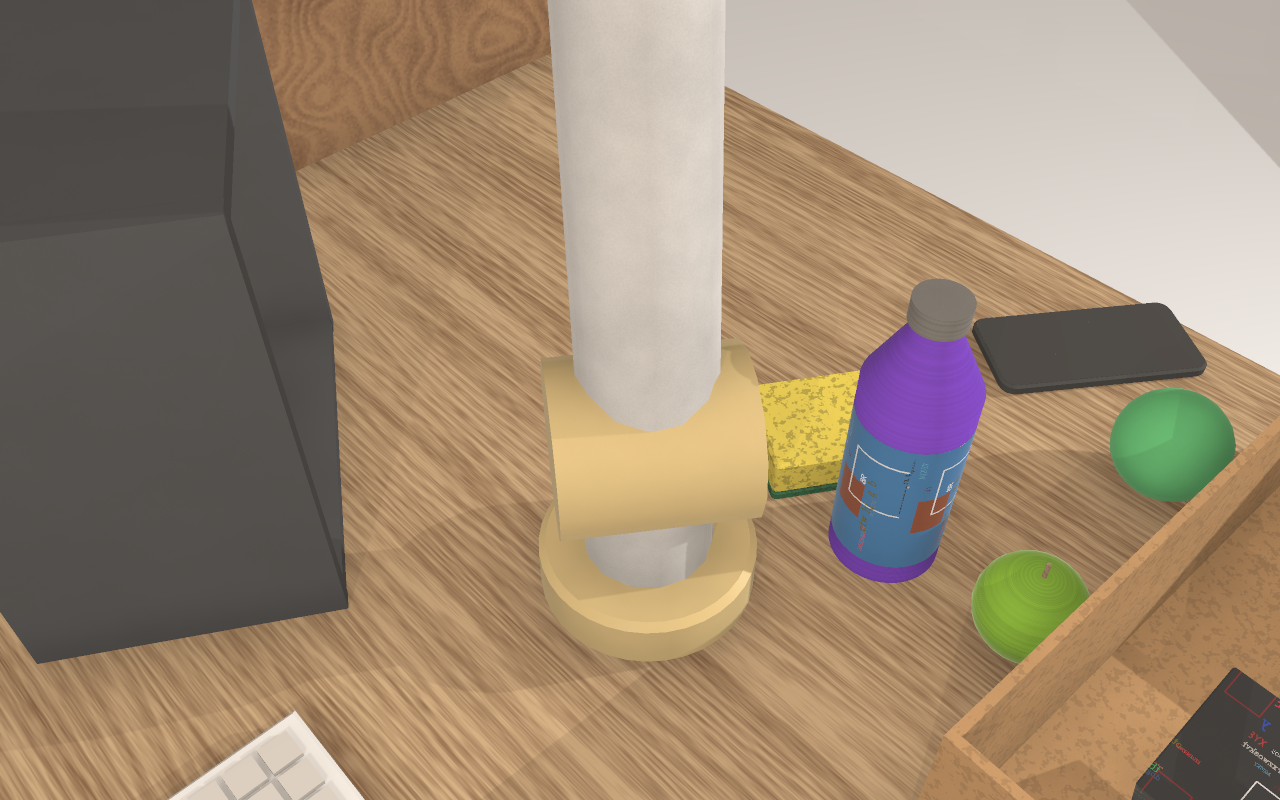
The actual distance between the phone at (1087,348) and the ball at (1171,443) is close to 0.137 m.
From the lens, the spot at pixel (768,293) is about 0.812 m away.
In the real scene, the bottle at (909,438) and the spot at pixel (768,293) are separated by 0.276 m, point to point.
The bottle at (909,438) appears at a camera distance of 0.556 m.
